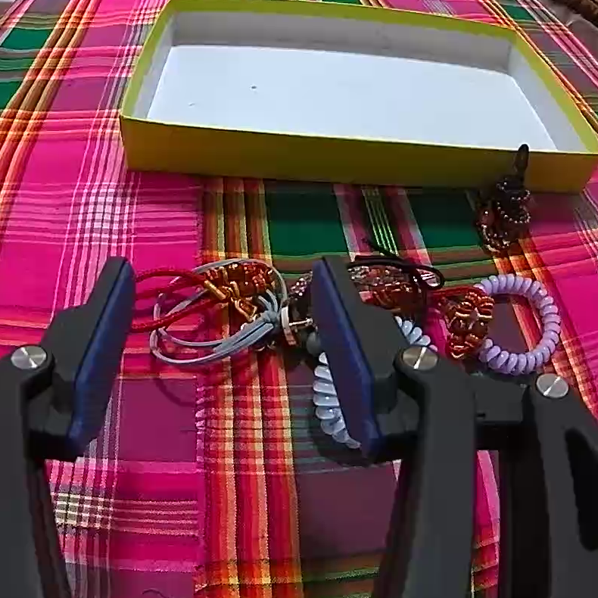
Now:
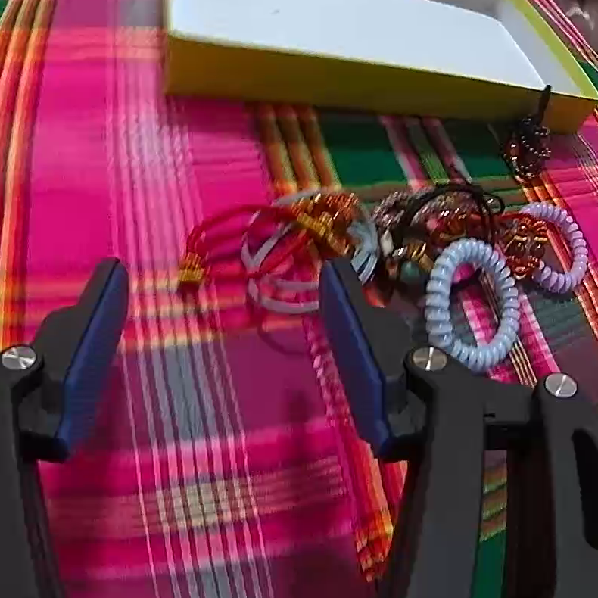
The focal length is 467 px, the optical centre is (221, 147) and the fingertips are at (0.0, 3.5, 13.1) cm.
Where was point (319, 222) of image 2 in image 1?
[227, 290]
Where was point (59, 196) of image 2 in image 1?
[24, 251]
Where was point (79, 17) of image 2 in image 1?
[76, 97]
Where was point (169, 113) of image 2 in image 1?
[127, 186]
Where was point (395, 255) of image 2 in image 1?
[295, 326]
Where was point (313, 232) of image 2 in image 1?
[224, 298]
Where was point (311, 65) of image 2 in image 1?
[261, 142]
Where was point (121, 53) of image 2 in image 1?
[102, 130]
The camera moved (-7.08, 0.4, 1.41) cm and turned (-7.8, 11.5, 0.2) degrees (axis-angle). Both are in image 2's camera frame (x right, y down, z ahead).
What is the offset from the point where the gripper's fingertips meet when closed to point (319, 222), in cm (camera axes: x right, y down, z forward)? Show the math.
Match in image 1: (227, 290)
Lens distortion: small
Without the rotation = (227, 290) rotated by (7.8, -11.5, -0.2) degrees = (134, 225)
Shift in x = 134 - 319 = -185 px
Pixels from centre = 134 - 221 = -87 px
Depth = (focal length * move right - pixels from centre * move ahead) / shift = (467 * (-7.08) - (-87) * 1.41) / (-185) = (-3306.36 - (-122.67)) / (-185) = -3183.69 / (-185) = 17.2 cm
Right of the camera = (x - centre x) * depth / focal length = (319 - 221) * 17.2 / 467 = 3.6 cm
Down from the camera = (y - centre y) * depth / focal length = (222 - 147) * 17.2 / 467 = 2.8 cm
Offset = (right, down, depth) - fingertips = (3.6, 2.8, 17.2) - (0.0, 3.5, 13.1) = (3.6, -0.7, 4.1) cm
Between the fingers? no
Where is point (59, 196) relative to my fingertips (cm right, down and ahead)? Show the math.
Match in image 1: (24, 251)
Lens distortion: too large to triangulate
Estimated depth ~ 17.1 cm
Right of the camera ~ -6.2 cm
Down from the camera ~ 1.9 cm
Offset = (right, down, depth) - fingertips = (-6.2, 1.9, 17.1) - (0.0, 3.5, 13.1) = (-6.2, -1.6, 4.0) cm
Between the fingers? no
